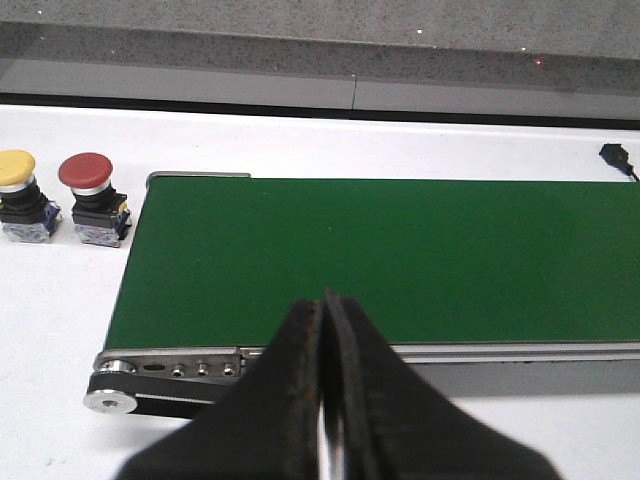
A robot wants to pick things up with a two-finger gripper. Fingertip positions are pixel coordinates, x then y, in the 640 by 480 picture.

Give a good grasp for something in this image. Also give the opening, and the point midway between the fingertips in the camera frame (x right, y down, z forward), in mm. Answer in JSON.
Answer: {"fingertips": [[54, 207], [132, 186]], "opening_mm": 60, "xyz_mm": [-182, -17, 399]}

